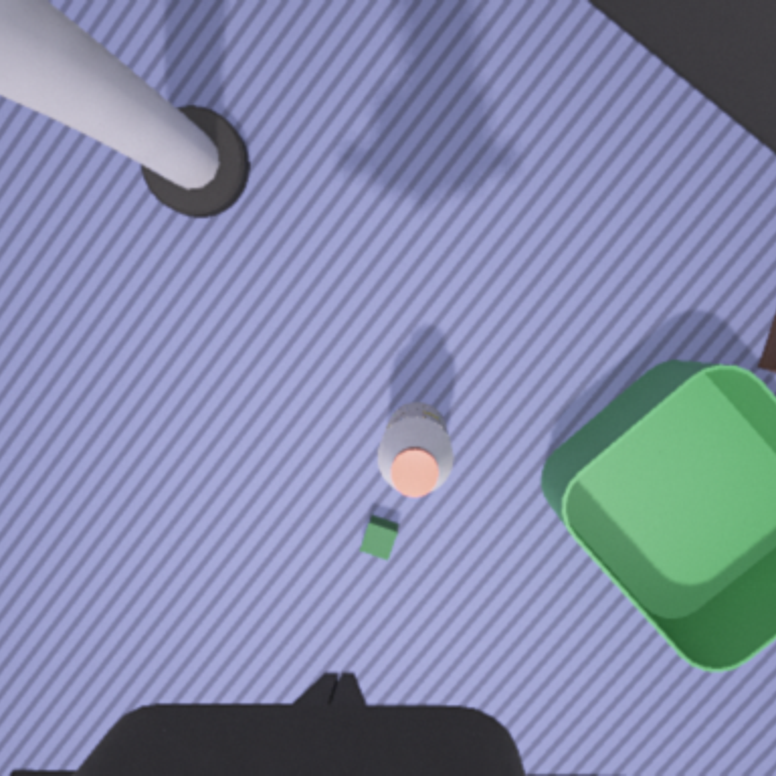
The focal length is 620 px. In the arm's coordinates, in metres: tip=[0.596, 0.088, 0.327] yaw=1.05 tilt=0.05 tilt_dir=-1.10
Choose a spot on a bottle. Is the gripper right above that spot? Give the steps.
Bottle: at (415, 459)
Going straight down, the gripper lands at: (390, 475)
Offset right in the picture ≈ 0.018 m
Offset up in the picture ≈ 0.017 m
Picture right, in the arm's axes = (cos(yaw), sin(yaw)) = (cos(1.05), sin(1.05)) = (0.498, 0.867)
Picture up, in the arm's axes = (-sin(yaw), cos(yaw)) = (-0.867, 0.498)
Move = offset right × picture right + offset up × picture up = 0.018 × (0.498, 0.867) + 0.017 × (-0.867, 0.498) = (-0.006, 0.024) m
Target = tip + move = (0.596, 0.088) + (-0.006, 0.024) = (0.590, 0.112) m
Distance to move = √((-0.006)² + 0.024²) = 0.025 m
Lined up (within 0.02 m)? 0.025 ≥ 0.02, so no
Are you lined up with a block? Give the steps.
Block: at (378, 536)
Going straight down, the gripper lands at: (390, 475)
Offset right in the picture ≈ -0.016 m
Offset up in the picture ≈ -0.078 m
Picture right, in the arm's axes = (cos(yaw), sin(yaw)) = (cos(1.05), sin(1.05)) = (0.498, 0.867)
Picture up, in the arm's axes = (-sin(yaw), cos(yaw)) = (-0.867, 0.498)
Move = offset right × picture right + offset up × picture up = -0.016 × (0.498, 0.867) + (-0.078) × (-0.867, 0.498) = (0.060, -0.053) m
Target = tip + move = (0.596, 0.088) + (0.060, -0.053) = (0.656, 0.035) m
Distance to move = √(0.060² + (-0.053)²) = 0.080 m
Lined up (within 0.02 m)? 0.080 ≥ 0.02, so no
